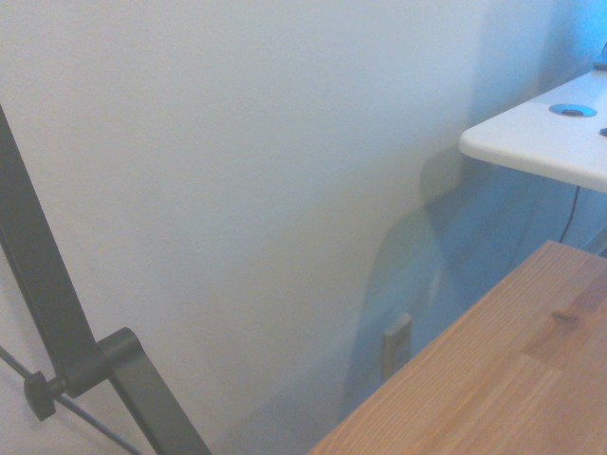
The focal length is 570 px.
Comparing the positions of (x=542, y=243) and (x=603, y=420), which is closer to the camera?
(x=603, y=420)

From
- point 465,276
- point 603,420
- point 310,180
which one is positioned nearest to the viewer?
point 603,420

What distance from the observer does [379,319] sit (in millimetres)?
1005

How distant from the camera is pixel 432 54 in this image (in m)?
0.862

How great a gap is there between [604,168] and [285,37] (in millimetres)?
437

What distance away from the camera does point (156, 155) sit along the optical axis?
1.801 ft

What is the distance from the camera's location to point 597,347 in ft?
1.460

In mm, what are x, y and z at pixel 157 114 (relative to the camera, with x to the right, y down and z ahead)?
(-135, -105, 536)

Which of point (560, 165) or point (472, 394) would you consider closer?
point (472, 394)

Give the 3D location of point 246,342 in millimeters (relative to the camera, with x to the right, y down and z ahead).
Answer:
(-74, 149, 742)

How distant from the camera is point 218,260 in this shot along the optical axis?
2.155 feet

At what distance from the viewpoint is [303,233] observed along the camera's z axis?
760mm

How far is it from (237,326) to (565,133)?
552 millimetres

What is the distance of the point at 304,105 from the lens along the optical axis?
685 millimetres

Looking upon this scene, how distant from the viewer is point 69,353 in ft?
1.206

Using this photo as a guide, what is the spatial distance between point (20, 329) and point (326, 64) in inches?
17.16

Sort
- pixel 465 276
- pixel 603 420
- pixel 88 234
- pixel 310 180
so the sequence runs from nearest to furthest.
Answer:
pixel 603 420
pixel 88 234
pixel 310 180
pixel 465 276

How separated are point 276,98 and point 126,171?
198 mm

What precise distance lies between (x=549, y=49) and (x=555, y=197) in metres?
0.480

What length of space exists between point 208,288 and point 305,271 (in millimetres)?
175

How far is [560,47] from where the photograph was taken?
1232 mm

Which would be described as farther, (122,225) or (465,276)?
(465,276)

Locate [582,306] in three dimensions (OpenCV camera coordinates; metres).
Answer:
(0.237, 0.067, 0.493)
